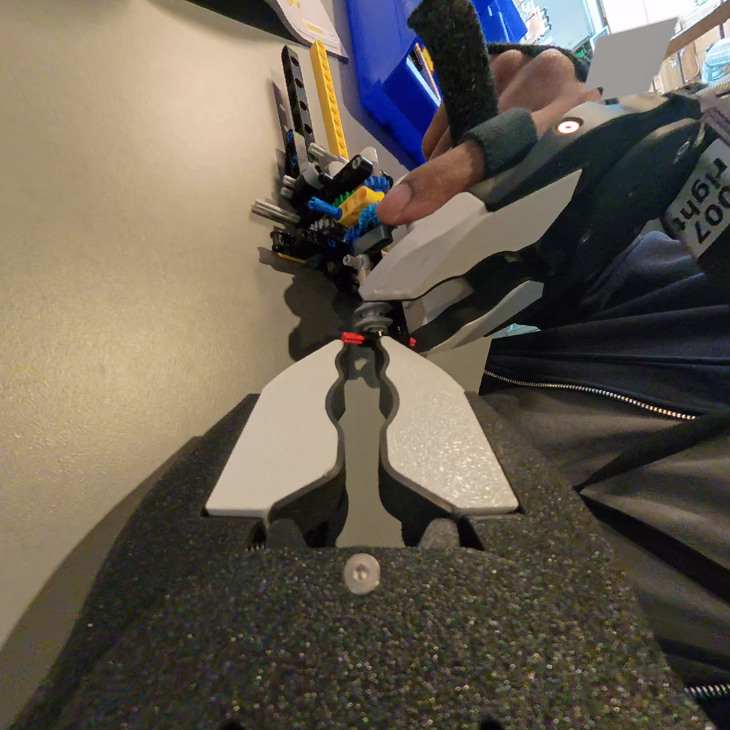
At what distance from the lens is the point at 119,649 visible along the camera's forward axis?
42mm

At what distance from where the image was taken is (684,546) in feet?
0.608

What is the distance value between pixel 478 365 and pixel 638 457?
0.142 meters

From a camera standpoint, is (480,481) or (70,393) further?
(70,393)

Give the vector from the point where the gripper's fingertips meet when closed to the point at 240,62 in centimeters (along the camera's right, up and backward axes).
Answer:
(-7.2, 16.7, -3.4)

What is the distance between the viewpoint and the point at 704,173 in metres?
0.129

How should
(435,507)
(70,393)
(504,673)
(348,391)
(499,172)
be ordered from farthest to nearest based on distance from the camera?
(348,391), (499,172), (70,393), (435,507), (504,673)

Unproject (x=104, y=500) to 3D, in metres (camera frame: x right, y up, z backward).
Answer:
(-0.077, -0.040, -0.091)

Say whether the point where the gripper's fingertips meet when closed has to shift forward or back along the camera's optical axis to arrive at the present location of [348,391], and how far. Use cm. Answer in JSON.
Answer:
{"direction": "forward", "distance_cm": 3.2}

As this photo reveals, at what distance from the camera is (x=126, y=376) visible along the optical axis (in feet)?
0.336

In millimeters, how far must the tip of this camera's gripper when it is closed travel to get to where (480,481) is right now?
88

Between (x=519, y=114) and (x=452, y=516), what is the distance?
0.140 meters

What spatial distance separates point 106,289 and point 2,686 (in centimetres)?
10.5

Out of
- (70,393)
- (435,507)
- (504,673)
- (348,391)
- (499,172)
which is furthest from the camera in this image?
(348,391)

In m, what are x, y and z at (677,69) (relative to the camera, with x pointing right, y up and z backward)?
(4.061, 3.839, -3.978)

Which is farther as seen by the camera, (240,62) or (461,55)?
(240,62)

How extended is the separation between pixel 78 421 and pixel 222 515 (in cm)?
6.4

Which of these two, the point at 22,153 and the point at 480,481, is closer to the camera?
the point at 480,481

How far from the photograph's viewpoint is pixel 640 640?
0.046 metres

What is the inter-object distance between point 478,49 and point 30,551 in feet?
0.705

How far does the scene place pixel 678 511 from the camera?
196 mm

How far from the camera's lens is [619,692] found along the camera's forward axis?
0.126 feet

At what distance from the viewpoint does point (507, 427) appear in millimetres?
82

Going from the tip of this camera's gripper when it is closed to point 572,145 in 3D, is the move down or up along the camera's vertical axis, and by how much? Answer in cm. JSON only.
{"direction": "up", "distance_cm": 6.4}

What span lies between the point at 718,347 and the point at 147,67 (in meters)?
0.404

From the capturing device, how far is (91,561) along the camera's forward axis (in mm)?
86

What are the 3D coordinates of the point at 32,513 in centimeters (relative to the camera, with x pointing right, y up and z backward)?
(-8.7, -3.9, -8.0)
